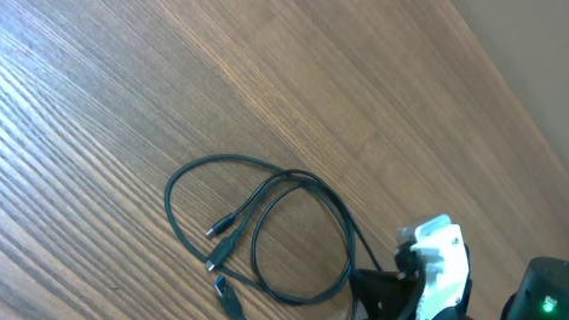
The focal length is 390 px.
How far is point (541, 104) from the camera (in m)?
0.64
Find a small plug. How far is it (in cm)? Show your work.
Position in the image: (228, 297)
Edge pixels: (218, 278), (238, 319)
Size in the image = √((238 - 218)² + (319 - 278)²) = 46 px
Actual size ≈ 4.0 cm
Depth = focal length × actual size / size in the image = 390 × 4.0 / 46 = 33.9 cm
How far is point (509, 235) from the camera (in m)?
0.57
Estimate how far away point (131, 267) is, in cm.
30.0
